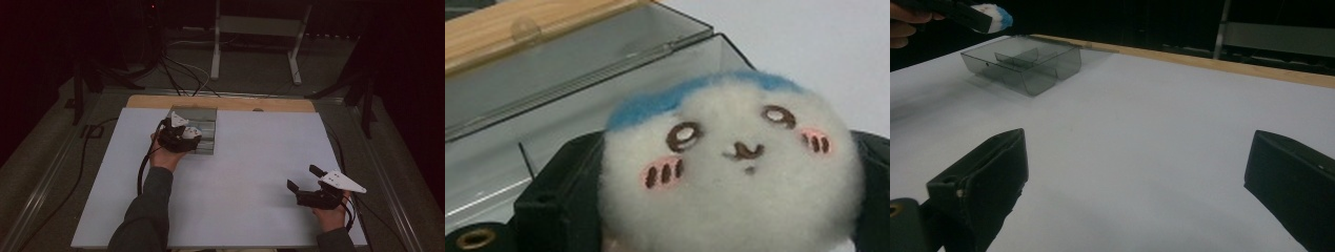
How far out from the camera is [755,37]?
0.286 m

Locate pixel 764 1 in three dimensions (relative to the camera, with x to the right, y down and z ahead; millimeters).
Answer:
(75, -96, 311)

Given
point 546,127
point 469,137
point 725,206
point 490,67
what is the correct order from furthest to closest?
point 490,67
point 546,127
point 469,137
point 725,206

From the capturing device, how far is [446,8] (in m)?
1.412

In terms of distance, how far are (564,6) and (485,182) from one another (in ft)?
0.611

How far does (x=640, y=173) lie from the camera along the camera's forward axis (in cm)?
7.5

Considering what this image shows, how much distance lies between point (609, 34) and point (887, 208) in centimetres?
24.9

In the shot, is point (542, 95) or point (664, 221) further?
point (542, 95)

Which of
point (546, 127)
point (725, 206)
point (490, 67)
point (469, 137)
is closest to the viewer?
point (725, 206)

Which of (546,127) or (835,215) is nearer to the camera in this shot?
(835,215)

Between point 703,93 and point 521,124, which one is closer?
point 703,93

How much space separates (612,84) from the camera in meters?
0.217

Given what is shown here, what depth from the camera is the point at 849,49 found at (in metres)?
0.275

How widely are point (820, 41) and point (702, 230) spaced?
24.8cm

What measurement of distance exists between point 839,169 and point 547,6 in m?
0.328

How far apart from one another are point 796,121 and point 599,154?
0.039 meters

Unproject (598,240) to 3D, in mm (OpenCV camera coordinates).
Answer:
(-13, 22, 78)

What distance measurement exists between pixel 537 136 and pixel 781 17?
0.633 ft

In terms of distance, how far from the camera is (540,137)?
22.2 cm

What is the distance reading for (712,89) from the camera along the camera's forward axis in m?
0.081

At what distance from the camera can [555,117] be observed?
0.216 m

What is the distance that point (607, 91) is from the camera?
21.9 centimetres

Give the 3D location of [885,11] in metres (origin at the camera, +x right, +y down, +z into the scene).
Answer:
(0.164, -0.086, 0.298)
